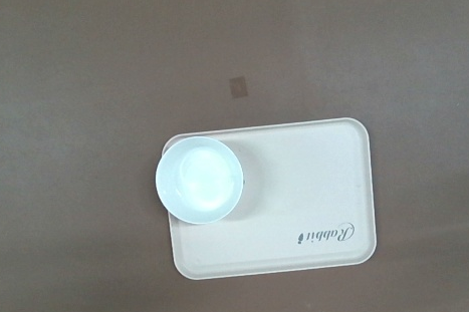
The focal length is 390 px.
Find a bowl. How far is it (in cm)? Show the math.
Position in the image: (198, 175)
Endpoints: (156, 180), (243, 180)
Span in the image = 243 - 156 = 87 px
Physical span ~ 12.1 cm
Depth = focal length * physical span / span in the image = 390 * 12.1 / 87 = 54.2 cm
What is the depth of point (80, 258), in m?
0.595
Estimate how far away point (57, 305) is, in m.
0.600
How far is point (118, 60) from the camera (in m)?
0.571
